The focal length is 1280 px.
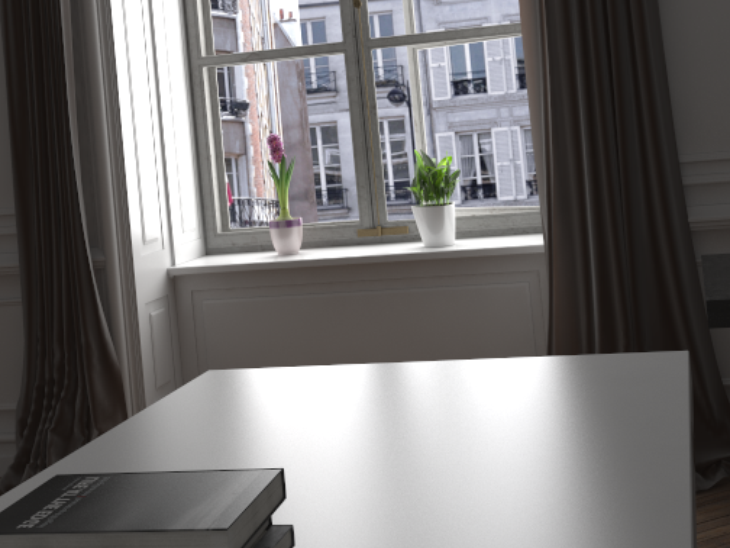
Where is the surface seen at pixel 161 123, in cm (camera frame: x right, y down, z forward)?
(-79, -58, 494)

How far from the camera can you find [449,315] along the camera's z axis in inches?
188

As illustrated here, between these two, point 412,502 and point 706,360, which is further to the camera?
point 706,360

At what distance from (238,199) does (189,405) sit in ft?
19.4

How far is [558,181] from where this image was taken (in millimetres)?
4166

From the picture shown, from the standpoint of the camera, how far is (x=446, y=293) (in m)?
4.76

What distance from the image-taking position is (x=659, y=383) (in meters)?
2.07

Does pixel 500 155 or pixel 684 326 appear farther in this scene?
pixel 500 155

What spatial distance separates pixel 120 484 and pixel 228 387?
96 centimetres

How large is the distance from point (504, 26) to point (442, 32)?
0.80 feet

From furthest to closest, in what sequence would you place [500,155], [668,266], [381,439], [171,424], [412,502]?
[500,155] → [668,266] → [171,424] → [381,439] → [412,502]

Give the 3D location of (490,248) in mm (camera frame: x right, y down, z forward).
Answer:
(450, -94, 4645)

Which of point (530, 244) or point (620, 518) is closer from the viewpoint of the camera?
point (620, 518)

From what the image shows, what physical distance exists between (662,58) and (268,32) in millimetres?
4250

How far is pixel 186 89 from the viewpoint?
5.19m

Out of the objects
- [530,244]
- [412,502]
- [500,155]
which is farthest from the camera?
[500,155]

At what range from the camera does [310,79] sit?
26.1 feet

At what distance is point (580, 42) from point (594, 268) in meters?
0.72

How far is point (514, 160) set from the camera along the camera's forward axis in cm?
783

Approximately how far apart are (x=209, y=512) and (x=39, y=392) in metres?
3.59

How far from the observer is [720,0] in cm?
405

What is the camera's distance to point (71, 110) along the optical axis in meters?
4.50

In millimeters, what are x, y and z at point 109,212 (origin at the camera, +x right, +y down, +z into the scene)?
(-919, -221, 4607)
